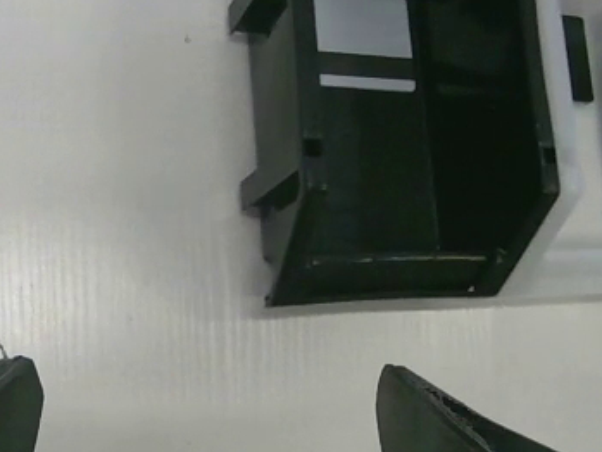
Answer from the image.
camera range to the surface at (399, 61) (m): 0.36
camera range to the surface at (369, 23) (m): 0.36
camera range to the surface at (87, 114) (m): 0.31
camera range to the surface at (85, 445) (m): 0.28
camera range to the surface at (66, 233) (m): 0.29
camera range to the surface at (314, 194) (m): 0.26
